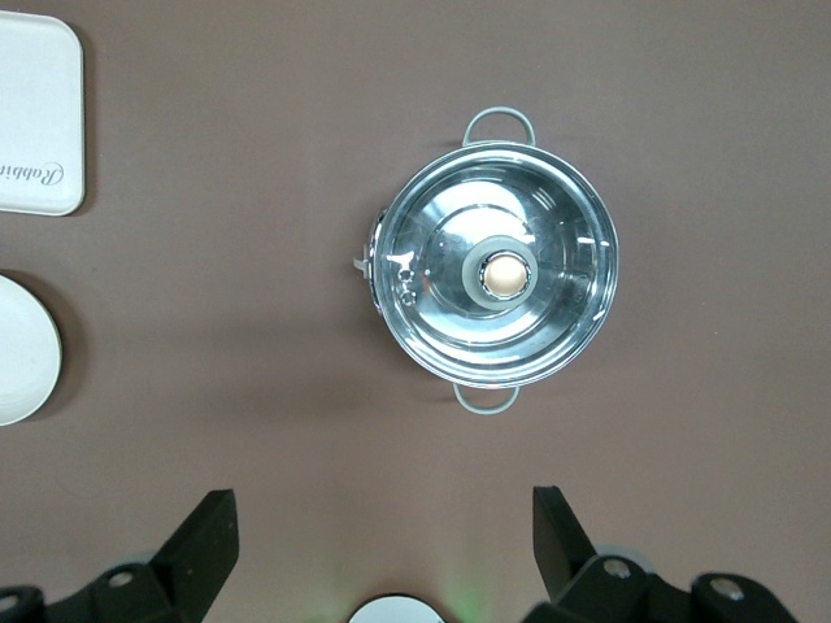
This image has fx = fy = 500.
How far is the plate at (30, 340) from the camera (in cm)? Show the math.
True size ~ 15.4 cm
Edge pixels: (30, 293), (30, 414)
Size in the image = 414 - 293 = 121 px
Distance from the camera = focal length * true size / size in the image = 500 * 15.4 / 121 = 63.6 cm
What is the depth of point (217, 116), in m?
0.594
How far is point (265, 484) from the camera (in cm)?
67.4
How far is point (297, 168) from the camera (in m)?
0.606
